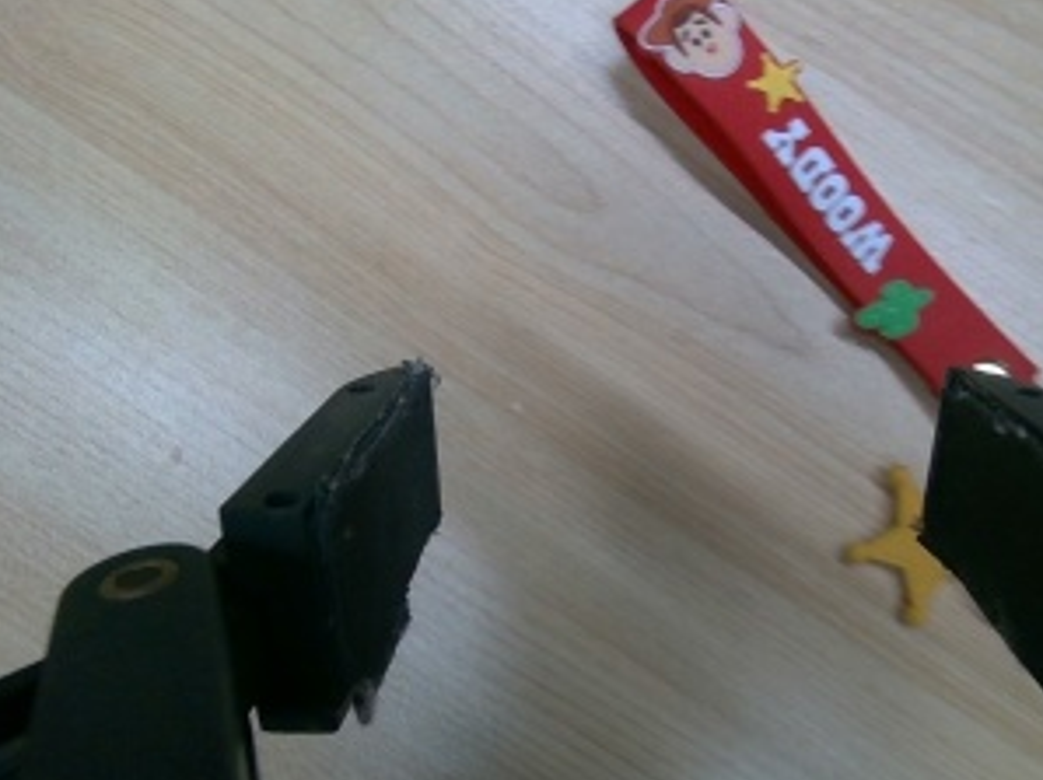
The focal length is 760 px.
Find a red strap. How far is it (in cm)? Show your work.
Pixel: (729, 85)
Endpoints: (788, 231), (859, 169)
Apparent size = √((859 − 788)² + (231 − 169)²) = 94 px
Physical size ≈ 1.7 cm
Distance = focal length × physical size ÷ apparent size = 760 × 1.7 ÷ 94 = 13.7 cm
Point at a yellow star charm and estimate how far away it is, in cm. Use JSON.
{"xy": [894, 550], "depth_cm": 14.3}
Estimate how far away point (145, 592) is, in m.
0.063
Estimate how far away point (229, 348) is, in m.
0.142
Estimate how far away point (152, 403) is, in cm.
14.1
